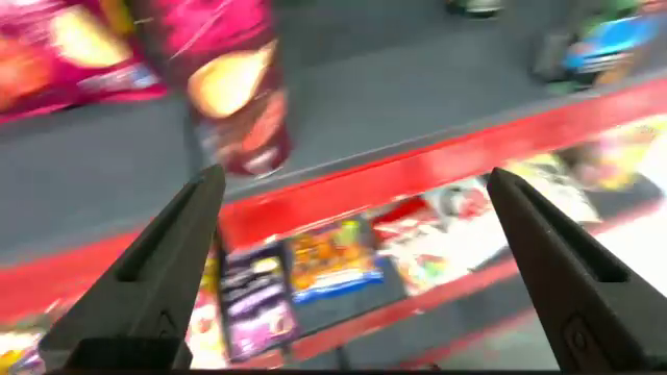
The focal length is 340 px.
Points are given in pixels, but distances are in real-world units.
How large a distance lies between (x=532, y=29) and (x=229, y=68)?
0.358 metres

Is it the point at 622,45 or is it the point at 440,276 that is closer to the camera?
the point at 622,45

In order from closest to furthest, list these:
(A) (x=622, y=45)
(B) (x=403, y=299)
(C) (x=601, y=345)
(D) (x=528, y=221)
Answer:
(C) (x=601, y=345) → (D) (x=528, y=221) → (A) (x=622, y=45) → (B) (x=403, y=299)

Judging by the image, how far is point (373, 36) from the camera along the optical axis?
38.5 centimetres

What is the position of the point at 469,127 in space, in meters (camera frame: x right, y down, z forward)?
(0.116, -0.053, 0.283)

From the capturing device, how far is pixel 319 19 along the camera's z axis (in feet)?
1.374

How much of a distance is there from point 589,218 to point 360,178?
672mm

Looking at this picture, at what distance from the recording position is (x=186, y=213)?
0.099 metres

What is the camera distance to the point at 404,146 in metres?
0.275

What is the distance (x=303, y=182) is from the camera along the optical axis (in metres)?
0.258

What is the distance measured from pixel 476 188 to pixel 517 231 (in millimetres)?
650

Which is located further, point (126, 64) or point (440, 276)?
point (440, 276)

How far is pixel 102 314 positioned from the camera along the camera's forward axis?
2.68 inches

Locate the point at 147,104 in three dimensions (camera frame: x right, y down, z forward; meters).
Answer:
(-0.179, -0.085, 0.333)

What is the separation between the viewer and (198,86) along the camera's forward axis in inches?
7.79

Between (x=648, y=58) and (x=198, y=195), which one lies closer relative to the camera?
(x=198, y=195)

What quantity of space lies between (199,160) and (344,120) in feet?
0.416

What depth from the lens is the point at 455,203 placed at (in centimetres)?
68.7

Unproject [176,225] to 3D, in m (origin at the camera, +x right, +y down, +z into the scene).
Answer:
(-0.042, 0.009, 0.094)

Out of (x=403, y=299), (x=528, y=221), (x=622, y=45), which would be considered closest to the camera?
(x=528, y=221)

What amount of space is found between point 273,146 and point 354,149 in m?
0.067

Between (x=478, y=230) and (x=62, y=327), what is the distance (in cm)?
69.6

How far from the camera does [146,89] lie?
1.095ft
